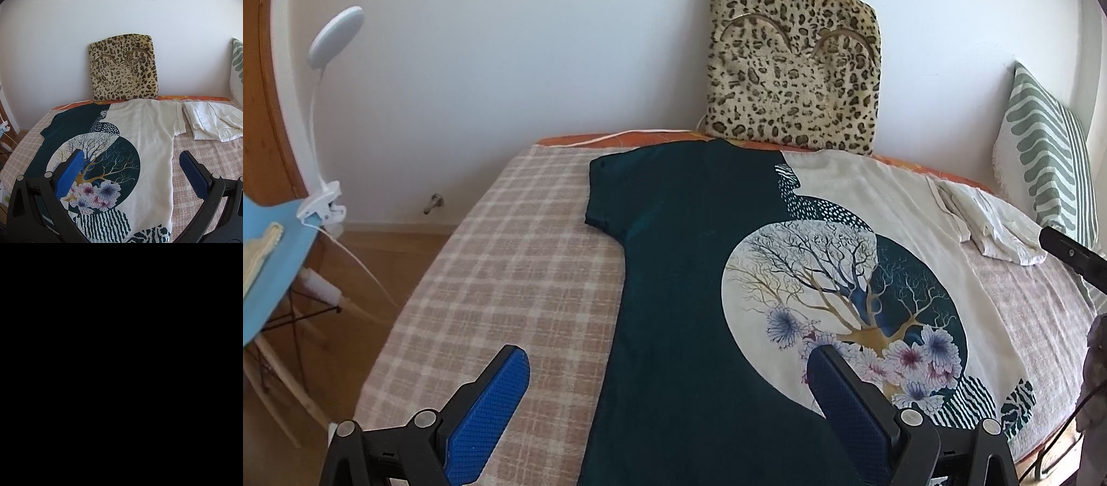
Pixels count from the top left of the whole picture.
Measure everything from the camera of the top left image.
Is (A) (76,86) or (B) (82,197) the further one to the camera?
(A) (76,86)

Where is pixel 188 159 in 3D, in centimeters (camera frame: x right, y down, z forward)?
(5.6, 3.3, 8.2)

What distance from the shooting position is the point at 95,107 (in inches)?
21.90

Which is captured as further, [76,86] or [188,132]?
[76,86]

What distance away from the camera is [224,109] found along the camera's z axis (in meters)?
0.31

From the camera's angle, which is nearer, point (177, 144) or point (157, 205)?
point (157, 205)

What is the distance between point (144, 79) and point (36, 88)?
3.058ft

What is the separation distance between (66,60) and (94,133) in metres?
0.58

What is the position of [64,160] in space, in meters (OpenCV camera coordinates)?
(-0.172, 0.116, 0.301)

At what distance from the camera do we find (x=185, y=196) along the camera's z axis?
166 mm

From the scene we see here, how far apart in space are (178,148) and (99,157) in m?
0.21

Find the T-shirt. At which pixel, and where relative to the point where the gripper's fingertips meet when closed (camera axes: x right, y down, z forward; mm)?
(145, 142), offset (54, 26, 189)

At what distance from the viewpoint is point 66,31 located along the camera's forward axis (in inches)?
20.63

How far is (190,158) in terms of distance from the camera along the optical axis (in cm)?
8.2

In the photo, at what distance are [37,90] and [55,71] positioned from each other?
0.32 m

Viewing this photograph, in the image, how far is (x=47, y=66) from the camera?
2.233 feet

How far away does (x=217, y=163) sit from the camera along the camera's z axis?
0.645ft

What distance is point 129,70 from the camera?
1.799 feet
